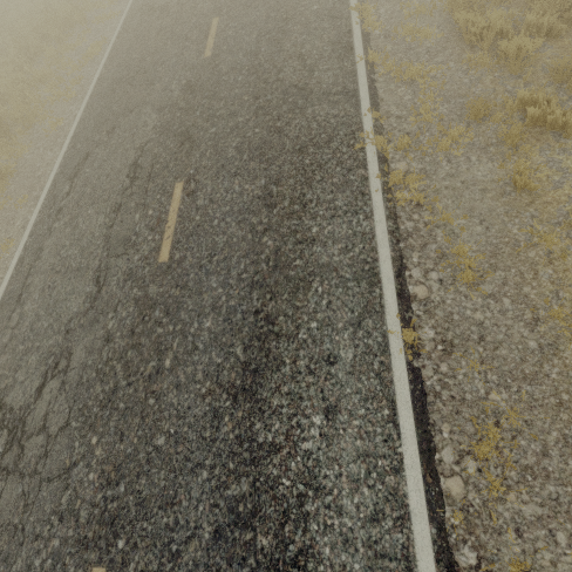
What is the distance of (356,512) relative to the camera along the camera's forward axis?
4.07 m

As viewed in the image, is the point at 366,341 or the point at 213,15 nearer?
the point at 366,341

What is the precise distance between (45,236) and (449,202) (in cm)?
775

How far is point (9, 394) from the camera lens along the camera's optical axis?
6215 millimetres

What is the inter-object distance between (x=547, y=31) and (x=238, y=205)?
6.53 m

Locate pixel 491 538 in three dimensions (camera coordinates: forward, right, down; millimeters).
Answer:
(3777, 2070, 2521)

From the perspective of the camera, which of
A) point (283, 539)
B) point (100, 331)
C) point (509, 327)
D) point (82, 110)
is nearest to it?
point (283, 539)

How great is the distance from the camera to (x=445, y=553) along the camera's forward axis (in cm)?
379

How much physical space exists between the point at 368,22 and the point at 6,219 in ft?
30.8

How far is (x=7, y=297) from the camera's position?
738 centimetres

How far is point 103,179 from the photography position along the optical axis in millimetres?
8062

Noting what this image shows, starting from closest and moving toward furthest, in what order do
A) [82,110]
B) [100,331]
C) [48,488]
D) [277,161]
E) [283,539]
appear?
[283,539] → [48,488] → [100,331] → [277,161] → [82,110]

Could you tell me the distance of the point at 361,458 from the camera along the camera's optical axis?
4278 mm

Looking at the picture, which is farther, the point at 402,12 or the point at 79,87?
the point at 79,87

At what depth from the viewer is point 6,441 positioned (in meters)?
5.82

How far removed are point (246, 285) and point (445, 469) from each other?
11.4ft

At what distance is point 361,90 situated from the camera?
7.05m

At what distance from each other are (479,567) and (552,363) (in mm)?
2267

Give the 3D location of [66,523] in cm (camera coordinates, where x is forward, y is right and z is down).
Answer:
(494, -271, 293)

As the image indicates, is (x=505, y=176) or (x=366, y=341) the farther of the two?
(x=505, y=176)

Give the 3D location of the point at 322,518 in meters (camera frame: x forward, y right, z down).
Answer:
(4.13, 0.41, 2.49)

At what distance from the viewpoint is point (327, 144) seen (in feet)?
21.7

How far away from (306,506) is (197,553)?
4.30 feet
